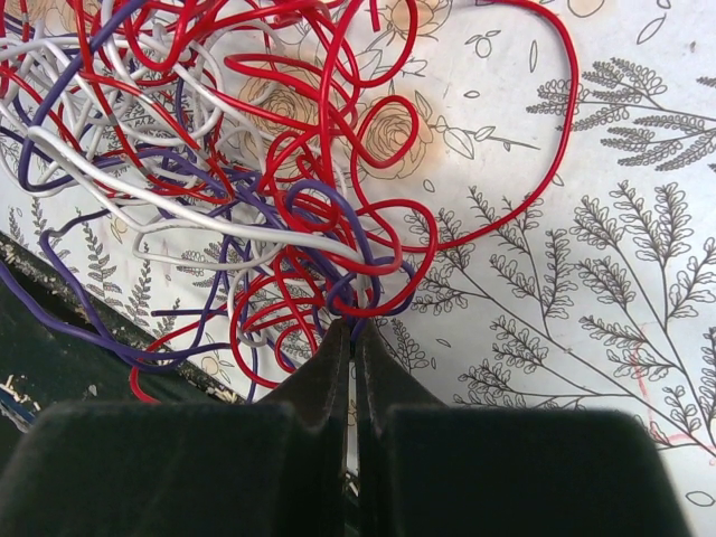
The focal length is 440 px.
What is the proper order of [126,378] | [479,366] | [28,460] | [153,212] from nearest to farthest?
[28,460]
[479,366]
[153,212]
[126,378]

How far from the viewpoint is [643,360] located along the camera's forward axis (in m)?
0.123

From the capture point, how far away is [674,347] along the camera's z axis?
0.120m

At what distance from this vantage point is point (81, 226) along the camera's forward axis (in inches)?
7.84

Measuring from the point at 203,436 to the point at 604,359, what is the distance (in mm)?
126

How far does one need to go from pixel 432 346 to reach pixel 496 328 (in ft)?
0.070

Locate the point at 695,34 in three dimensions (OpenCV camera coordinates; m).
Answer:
(0.086, -0.061, 0.111)

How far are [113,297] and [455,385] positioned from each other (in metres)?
0.154

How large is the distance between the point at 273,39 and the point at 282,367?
0.116 meters

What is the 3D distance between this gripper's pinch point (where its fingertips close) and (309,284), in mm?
22

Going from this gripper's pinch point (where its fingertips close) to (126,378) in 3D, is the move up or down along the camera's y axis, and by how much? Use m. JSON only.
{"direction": "down", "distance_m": 0.031}

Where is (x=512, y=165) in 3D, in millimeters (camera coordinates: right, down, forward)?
(46, -32, 130)

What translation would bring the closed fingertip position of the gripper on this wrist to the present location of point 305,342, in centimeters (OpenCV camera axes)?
(-1.8, 0.6, 1.3)

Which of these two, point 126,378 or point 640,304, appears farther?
point 126,378

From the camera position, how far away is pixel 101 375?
213 millimetres

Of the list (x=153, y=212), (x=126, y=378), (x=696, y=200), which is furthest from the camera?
(x=126, y=378)

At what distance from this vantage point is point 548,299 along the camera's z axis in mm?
131

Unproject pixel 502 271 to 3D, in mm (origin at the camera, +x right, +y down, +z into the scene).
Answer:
(44, -1, 135)

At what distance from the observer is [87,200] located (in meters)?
0.195

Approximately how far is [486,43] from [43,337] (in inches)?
9.69

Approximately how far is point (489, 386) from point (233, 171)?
113 millimetres

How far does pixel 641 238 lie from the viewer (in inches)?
4.73

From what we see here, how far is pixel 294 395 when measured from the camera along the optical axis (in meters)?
0.084

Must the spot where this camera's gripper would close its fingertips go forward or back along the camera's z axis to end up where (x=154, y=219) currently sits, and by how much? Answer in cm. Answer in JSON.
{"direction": "forward", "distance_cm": 3.2}

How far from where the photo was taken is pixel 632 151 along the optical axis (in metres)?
0.119

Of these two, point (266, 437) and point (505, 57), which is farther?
point (505, 57)
